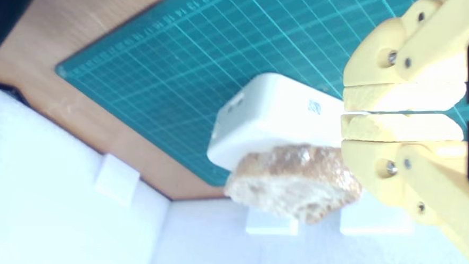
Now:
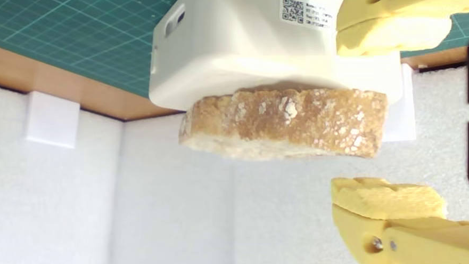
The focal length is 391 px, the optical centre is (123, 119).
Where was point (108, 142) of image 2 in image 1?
[155, 213]
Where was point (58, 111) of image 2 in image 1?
[123, 174]
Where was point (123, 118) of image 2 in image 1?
[171, 197]
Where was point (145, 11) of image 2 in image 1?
[215, 96]
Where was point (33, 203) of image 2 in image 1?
[86, 243]
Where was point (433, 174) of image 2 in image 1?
[422, 263]
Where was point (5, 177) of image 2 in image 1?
[72, 214]
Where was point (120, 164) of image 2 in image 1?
[161, 236]
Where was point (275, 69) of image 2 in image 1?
[298, 138]
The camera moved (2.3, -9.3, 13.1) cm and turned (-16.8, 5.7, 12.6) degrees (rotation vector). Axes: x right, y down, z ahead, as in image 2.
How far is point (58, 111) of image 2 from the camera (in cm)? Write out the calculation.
Match in image 1: (123, 174)
Lens distortion: small
Corrected for the turn = (123, 174) rotated by (16.8, -5.7, -12.6) degrees = (83, 62)
Parallax in y = 62 − 111 = -49 px
Pixels from centre = 62 − 119 = -57 px
Depth = (focal length × move down − pixels from centre × move ahead) ÷ parallax = (391 × (-9.3) − (-57) × 13.1) ÷ (-49) = (-3636.3 − (-746.7)) ÷ (-49) = -2889.6 ÷ (-49) = 59.0 cm
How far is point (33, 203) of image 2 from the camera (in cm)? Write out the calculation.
Match in image 1: (86, 243)
Lens distortion: small
Corrected for the turn = (86, 243) rotated by (16.8, -5.7, -12.6) degrees = (64, 135)
Parallax in y = 135 − 203 = -68 px
Pixels from centre = 135 − 119 = 16 px
Depth = (focal length × move down − pixels from centre × move ahead) ÷ parallax = (391 × (-9.3) − 16 × 13.1) ÷ (-68) = (-3636.3 − 209.6) ÷ (-68) = -3845.9 ÷ (-68) = 56.6 cm
